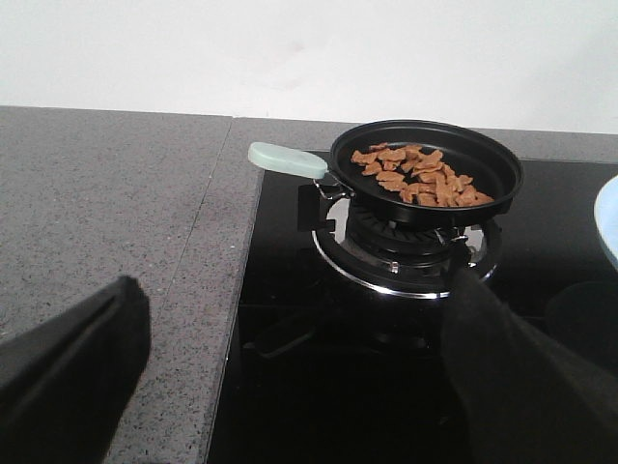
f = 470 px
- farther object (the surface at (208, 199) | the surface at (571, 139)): The surface at (571, 139)
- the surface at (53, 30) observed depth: 0.618 m
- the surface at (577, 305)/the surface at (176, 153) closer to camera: The surface at (577, 305)
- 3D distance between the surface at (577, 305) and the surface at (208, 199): 0.363 m
